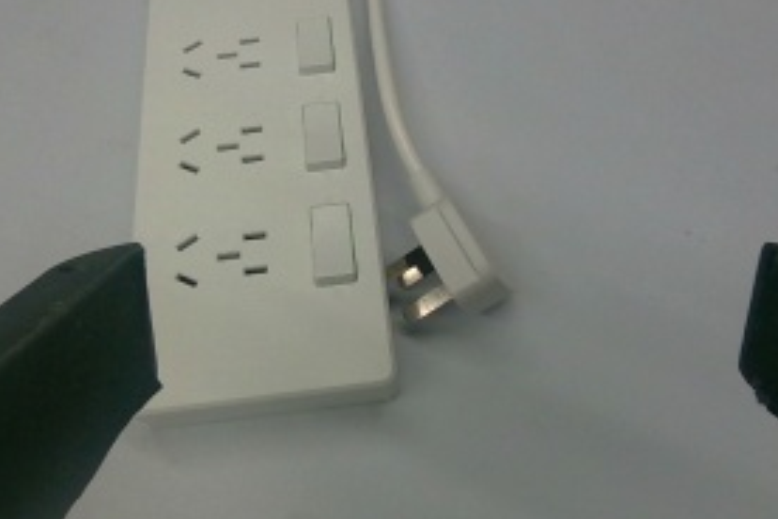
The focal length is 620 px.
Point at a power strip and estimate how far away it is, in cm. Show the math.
Pixel: (257, 235)
Edges: (140, 183), (367, 156)
Size in pixels = sqrt((367 - 140)**2 + (183 - 156)**2) = 229 px
Actual size ~ 8.3 cm
Depth = focal length * actual size / size in pixels = 620 * 8.3 / 229 = 22.5 cm
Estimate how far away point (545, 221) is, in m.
0.236
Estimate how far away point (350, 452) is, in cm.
20.2
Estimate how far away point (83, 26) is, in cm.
28.8
